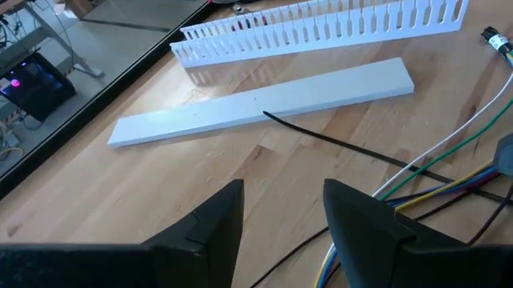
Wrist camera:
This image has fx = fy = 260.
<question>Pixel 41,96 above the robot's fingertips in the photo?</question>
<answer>yes</answer>
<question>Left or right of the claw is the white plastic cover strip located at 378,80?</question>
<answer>right</answer>
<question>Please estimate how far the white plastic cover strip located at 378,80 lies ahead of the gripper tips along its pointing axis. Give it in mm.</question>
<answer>roughly 198 millimetres</answer>
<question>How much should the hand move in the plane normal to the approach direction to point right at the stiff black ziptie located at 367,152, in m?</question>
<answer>right: 0.093 metres; down: 0.034 metres</answer>
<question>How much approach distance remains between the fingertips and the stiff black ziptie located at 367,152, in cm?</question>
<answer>roughly 13.3 centimetres</answer>
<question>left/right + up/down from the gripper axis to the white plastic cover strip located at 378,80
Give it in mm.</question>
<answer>right: 122 millimetres; up: 27 millimetres</answer>
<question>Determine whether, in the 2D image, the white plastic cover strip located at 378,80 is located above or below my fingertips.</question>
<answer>above</answer>
